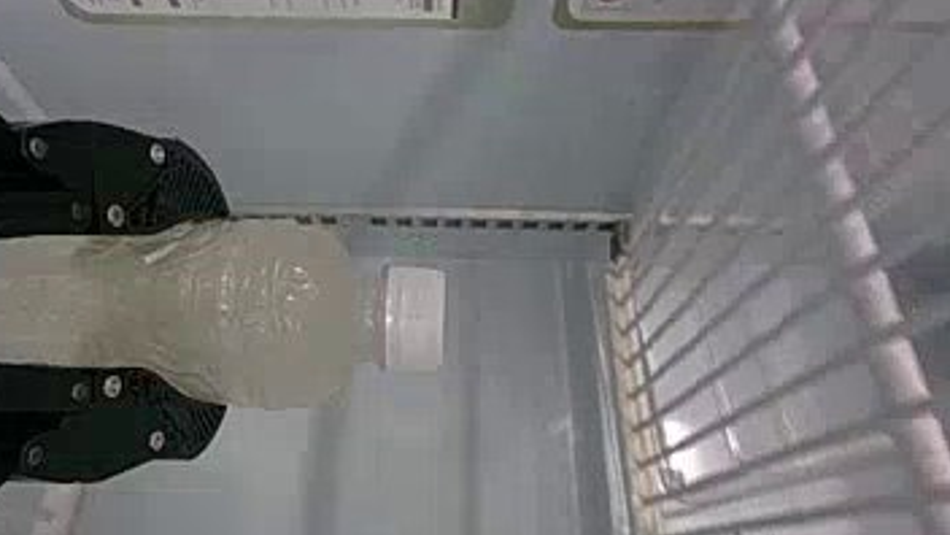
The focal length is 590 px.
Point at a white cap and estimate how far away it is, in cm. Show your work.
Location: (414, 285)
Endpoints: (413, 371), (417, 269)
Span in the image = √((417 − 413)² + (371 − 269)²) = 102 px
Actual span ≈ 2.8 cm
Depth = focal length × actual span ÷ span in the image = 590 × 2.8 ÷ 102 = 16.2 cm
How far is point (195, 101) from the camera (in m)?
0.26
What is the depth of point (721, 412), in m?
0.20
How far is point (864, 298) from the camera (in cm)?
13.7
